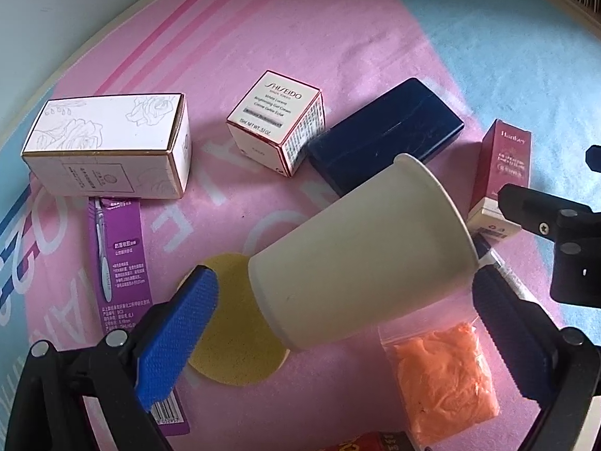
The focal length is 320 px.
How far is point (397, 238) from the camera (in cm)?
11.6
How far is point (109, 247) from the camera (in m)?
0.16
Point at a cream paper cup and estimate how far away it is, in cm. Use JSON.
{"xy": [391, 249], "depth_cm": 11.6}
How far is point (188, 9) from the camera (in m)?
0.28
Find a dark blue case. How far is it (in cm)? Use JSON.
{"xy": [409, 120], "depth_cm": 19.2}
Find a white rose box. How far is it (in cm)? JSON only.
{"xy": [124, 144], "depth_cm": 14.3}
